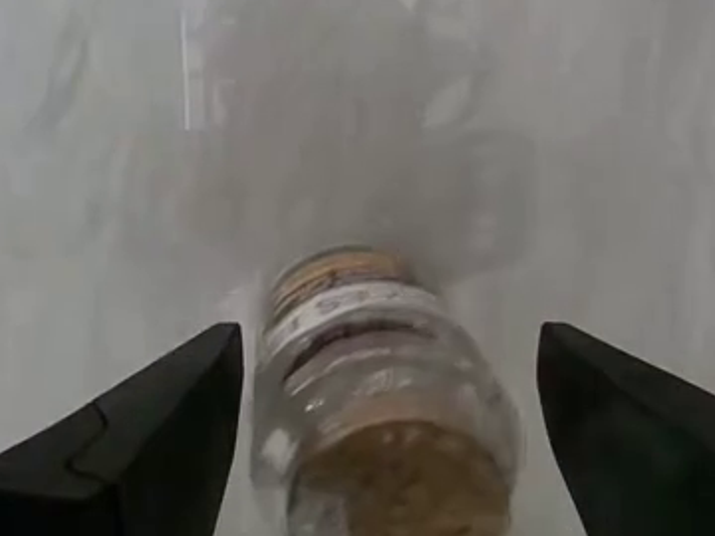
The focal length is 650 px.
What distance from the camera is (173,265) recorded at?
0.133 metres

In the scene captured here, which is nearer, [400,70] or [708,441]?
[708,441]

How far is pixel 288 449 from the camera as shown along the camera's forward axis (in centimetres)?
8.5

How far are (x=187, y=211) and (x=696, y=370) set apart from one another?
125 millimetres

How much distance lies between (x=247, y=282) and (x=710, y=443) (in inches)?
3.64

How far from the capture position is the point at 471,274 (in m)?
0.143

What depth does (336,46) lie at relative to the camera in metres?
0.123

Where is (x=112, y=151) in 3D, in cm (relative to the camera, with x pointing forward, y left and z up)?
(12.4, 4.8, 2.3)

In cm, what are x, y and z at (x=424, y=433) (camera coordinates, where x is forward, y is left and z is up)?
(8.1, -0.8, -2.1)

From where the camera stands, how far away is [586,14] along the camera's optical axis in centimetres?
12.8

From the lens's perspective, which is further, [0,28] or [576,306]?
[576,306]

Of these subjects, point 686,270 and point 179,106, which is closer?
point 179,106

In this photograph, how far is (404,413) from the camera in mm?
81

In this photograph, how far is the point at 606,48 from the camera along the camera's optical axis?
0.428 feet

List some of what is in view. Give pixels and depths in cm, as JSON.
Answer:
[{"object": "cork-topped spice jar", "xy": [382, 427], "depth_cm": 8.0}]

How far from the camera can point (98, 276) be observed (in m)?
0.132

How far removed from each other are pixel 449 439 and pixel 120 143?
0.085 m
